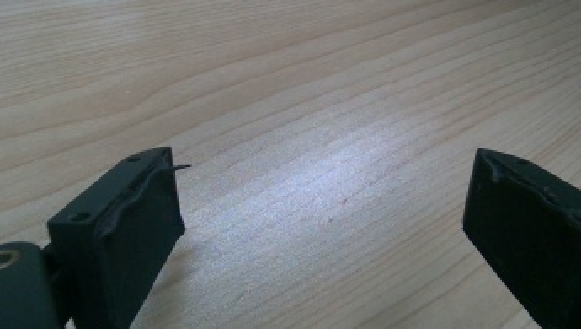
> The point at 315,243 to the point at 335,54, how far? Give it in meters. Number only.
0.094
> Which of the two, the point at 335,54 or the point at 293,233, is further from the camera?
point at 335,54
> closer one? the point at 120,296 / the point at 458,156
point at 120,296
